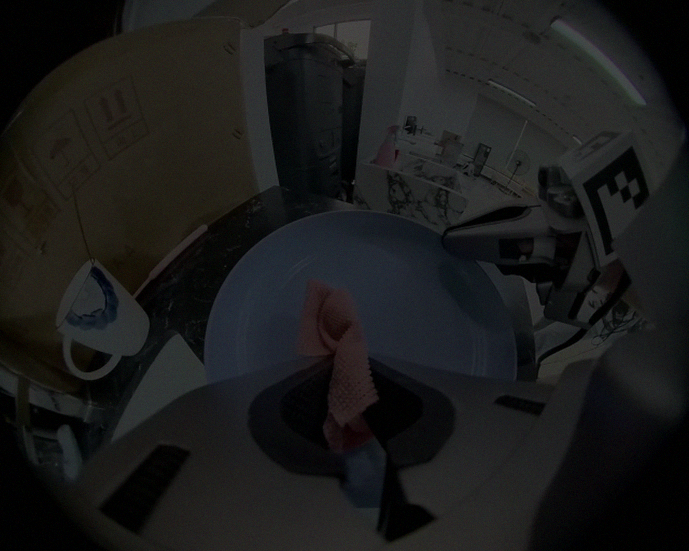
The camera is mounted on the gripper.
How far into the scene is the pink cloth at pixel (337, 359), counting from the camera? 91 millimetres
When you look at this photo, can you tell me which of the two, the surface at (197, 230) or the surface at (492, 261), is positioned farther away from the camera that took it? the surface at (197, 230)
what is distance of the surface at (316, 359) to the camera 95 millimetres
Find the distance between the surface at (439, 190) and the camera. 502 millimetres
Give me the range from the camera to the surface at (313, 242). 175 millimetres
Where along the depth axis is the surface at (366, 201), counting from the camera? 687 millimetres
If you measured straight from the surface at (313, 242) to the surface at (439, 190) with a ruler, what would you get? 571 millimetres
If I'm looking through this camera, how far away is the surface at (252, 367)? 110 millimetres
